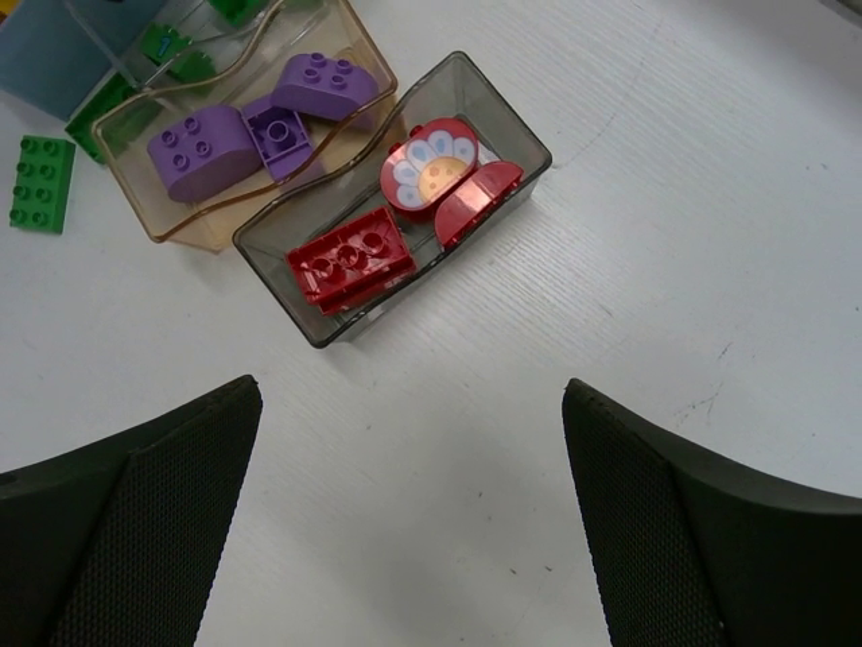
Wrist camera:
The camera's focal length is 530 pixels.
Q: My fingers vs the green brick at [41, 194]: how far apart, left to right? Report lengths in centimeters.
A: left: 26.0 centimeters
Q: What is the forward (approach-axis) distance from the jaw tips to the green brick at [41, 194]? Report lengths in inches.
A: approximately 8.3 inches
